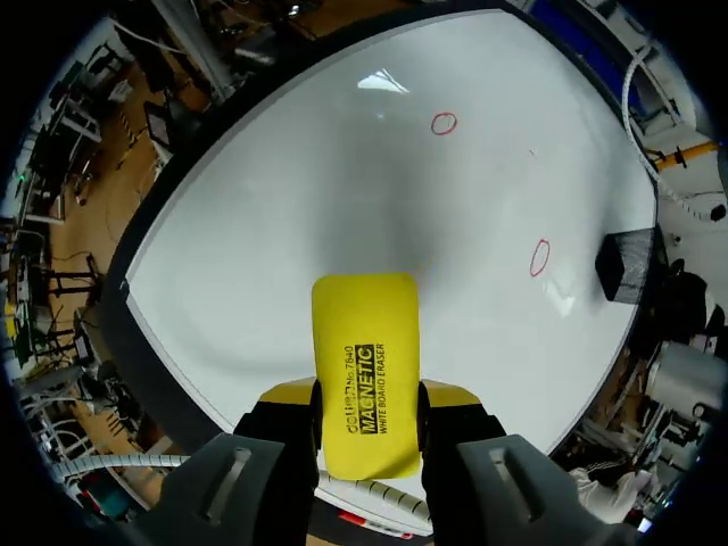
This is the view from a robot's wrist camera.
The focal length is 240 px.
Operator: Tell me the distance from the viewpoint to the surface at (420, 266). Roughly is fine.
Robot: Around 0.19 metres
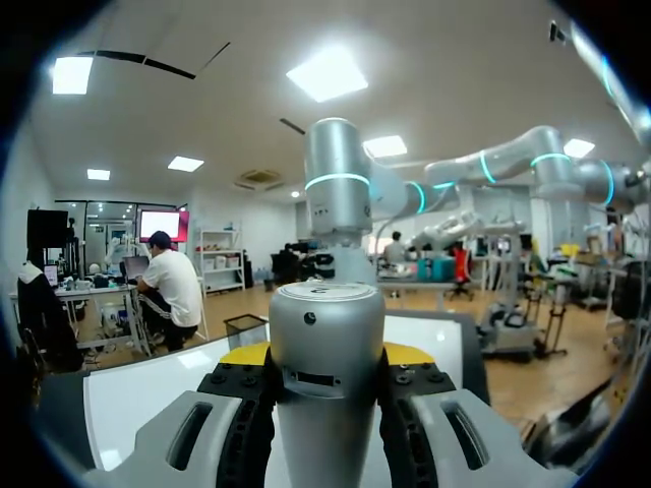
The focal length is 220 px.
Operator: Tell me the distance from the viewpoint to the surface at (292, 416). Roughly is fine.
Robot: Around 0.07 metres
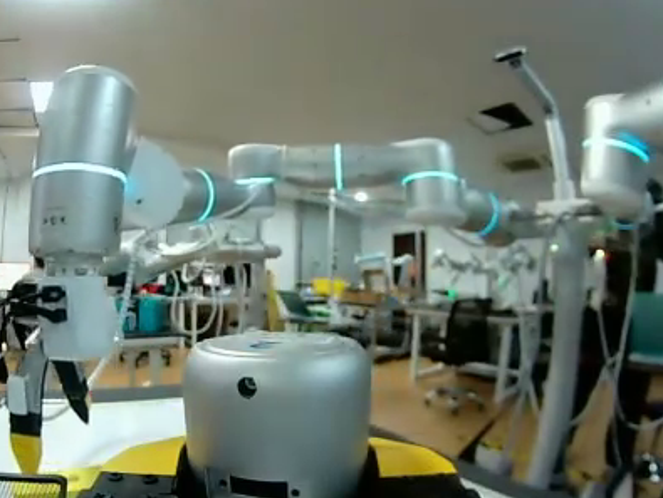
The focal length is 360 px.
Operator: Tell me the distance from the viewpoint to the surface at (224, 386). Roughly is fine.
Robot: Around 0.07 metres
